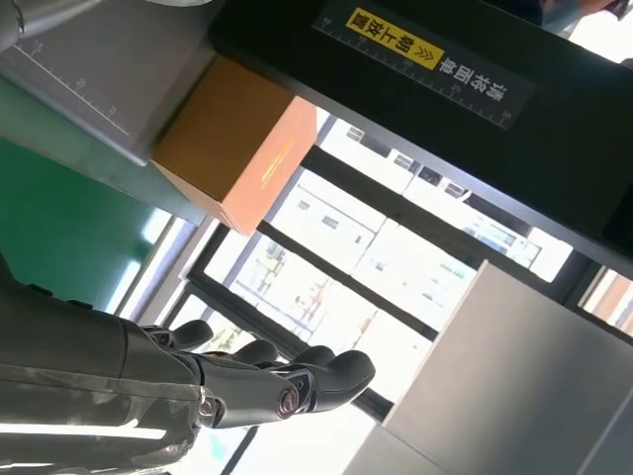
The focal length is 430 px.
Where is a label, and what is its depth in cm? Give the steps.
Pixel: (484, 88)
Opposite edges: (412, 80), (435, 35)
Apparent span = sqrt((435 - 412)^2 + (80 - 35)^2) = 51 px
True span ≈ 4.7 cm
Distance = focal length * true span / apparent span = 430 * 4.7 / 51 = 39.6 cm
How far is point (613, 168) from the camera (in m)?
0.35
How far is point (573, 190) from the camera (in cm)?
35.8
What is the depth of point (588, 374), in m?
2.45
